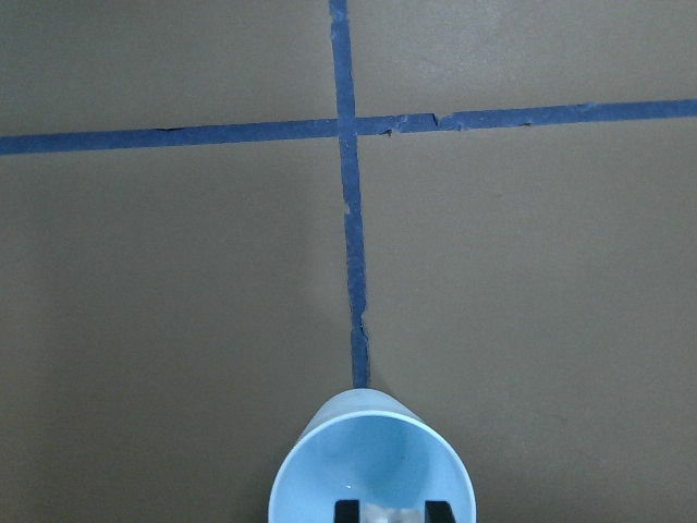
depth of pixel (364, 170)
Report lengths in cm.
27.2cm.

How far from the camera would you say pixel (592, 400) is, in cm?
27.2cm.

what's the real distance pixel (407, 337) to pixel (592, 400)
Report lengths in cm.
10.6cm.

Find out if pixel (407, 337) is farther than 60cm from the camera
Nope.

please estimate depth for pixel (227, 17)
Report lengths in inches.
10.7in.

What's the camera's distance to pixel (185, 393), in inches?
10.5in.

